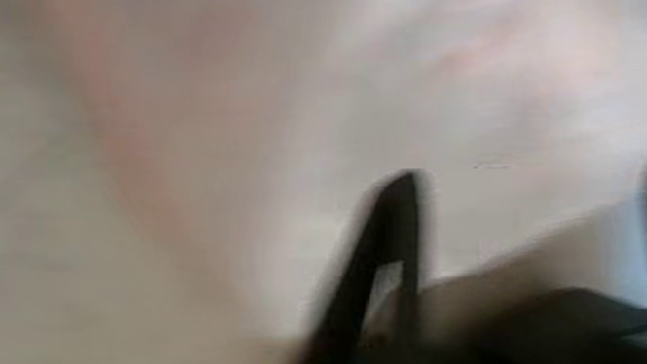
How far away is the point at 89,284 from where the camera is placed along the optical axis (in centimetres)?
46.3

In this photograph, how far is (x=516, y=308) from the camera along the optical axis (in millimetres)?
696

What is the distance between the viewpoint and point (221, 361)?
53.2 cm

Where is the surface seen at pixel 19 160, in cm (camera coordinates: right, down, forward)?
(-15.4, -1.0, 42.2)

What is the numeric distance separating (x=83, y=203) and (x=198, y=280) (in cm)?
9.5

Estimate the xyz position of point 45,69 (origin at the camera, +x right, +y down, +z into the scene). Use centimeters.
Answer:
(-13.9, -5.7, 41.6)

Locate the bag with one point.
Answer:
(479, 12)

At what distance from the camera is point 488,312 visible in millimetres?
680

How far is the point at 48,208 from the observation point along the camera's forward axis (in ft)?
1.43

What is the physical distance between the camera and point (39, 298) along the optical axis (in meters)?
0.45

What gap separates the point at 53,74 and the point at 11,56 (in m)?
0.02

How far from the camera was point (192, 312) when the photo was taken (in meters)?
0.51

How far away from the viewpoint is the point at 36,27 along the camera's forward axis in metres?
0.41
